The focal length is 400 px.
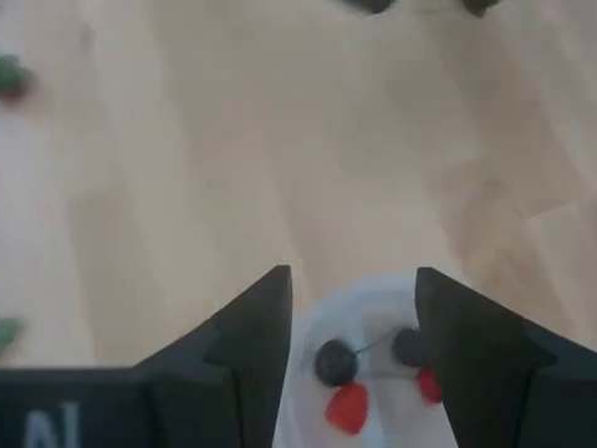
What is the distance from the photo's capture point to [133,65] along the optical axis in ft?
1.009

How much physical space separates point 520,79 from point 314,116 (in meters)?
0.144

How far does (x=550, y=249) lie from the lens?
23.9cm

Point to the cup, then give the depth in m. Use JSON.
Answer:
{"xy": [360, 336], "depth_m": 0.242}

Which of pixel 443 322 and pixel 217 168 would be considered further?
pixel 217 168

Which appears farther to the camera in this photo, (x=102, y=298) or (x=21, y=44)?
(x=21, y=44)

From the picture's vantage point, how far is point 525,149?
0.835 feet

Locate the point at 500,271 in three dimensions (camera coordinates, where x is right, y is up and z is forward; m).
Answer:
(0.124, -0.029, 0.240)

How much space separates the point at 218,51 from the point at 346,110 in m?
0.107

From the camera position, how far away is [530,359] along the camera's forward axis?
5.9 centimetres

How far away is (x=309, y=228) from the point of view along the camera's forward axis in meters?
0.262

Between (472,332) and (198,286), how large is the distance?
0.699 feet

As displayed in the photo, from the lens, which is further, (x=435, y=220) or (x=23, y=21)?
(x=23, y=21)

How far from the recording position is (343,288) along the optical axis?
0.821ft

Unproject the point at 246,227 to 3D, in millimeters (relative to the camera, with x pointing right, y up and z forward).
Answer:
(-33, -2, 267)

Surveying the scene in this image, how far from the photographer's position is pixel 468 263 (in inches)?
9.60

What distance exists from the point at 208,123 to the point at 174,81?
4.5 cm

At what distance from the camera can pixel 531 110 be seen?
26.0 centimetres
